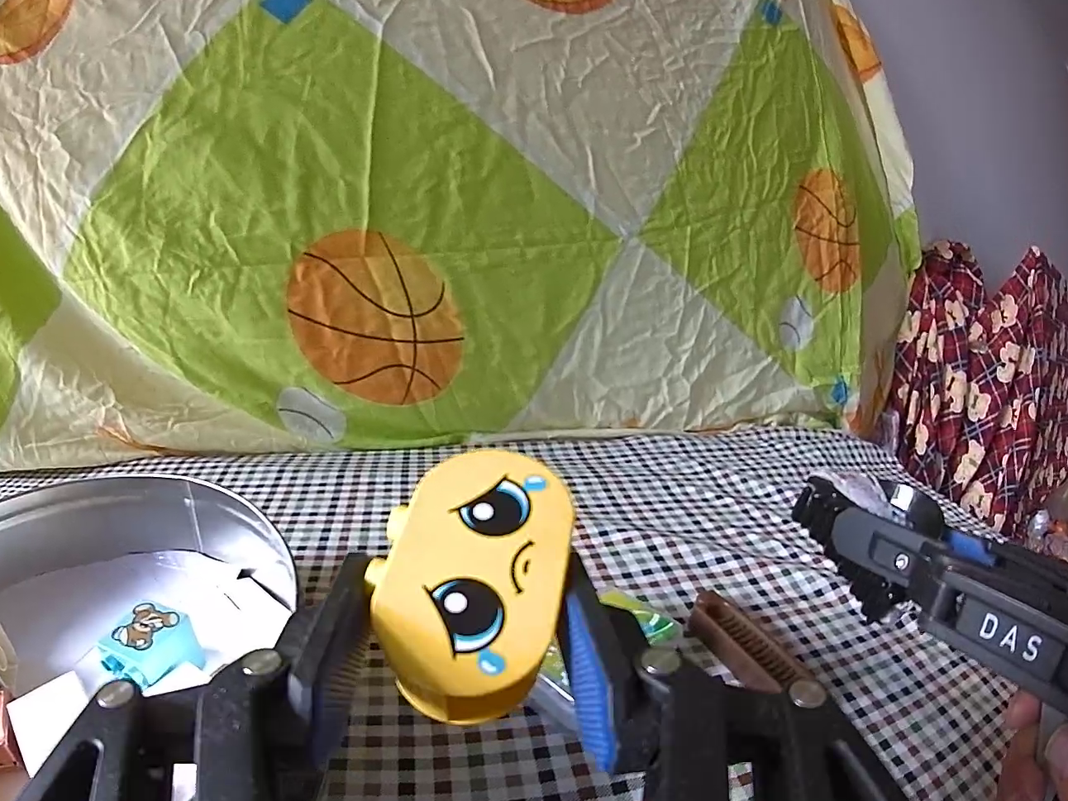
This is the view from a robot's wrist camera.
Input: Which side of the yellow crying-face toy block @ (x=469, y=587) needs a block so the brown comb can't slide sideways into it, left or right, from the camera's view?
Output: right
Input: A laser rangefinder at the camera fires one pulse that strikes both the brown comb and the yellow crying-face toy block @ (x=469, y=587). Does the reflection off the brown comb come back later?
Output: yes
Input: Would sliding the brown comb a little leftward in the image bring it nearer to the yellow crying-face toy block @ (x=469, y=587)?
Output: yes
